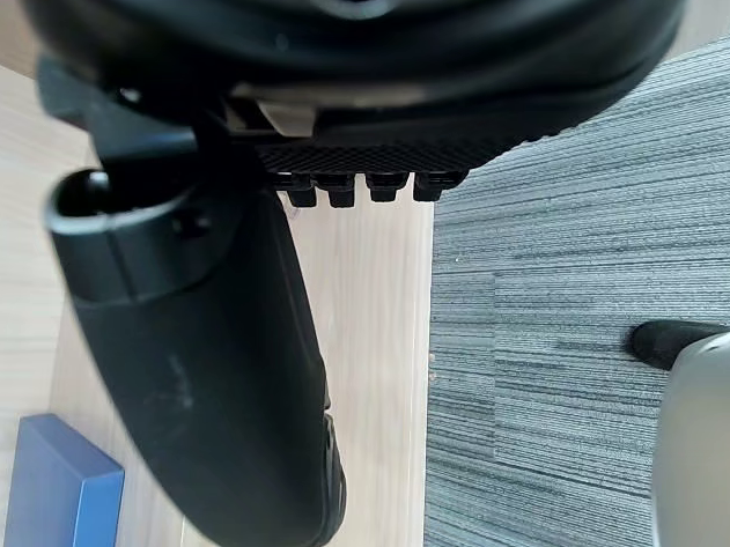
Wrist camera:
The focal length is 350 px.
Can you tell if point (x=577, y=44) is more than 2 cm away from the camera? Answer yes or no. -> Yes
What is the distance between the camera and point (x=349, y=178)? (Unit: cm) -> Somewhere near 11.2 cm.
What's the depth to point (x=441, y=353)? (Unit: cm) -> Depth: 66.9 cm.
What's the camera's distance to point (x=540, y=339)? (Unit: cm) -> Close to 57.8 cm.
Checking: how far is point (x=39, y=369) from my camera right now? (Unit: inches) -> Maybe 18.7 in.
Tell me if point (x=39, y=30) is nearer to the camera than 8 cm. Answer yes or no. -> Yes
